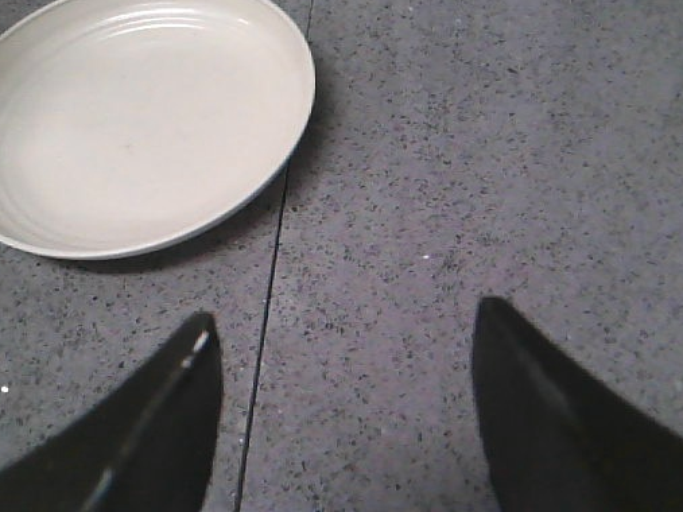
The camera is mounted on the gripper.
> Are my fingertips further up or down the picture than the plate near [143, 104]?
Down.
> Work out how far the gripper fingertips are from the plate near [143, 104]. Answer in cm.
29.7cm.
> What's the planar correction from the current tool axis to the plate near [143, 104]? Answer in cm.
Left by 11.5cm, down by 2.5cm.
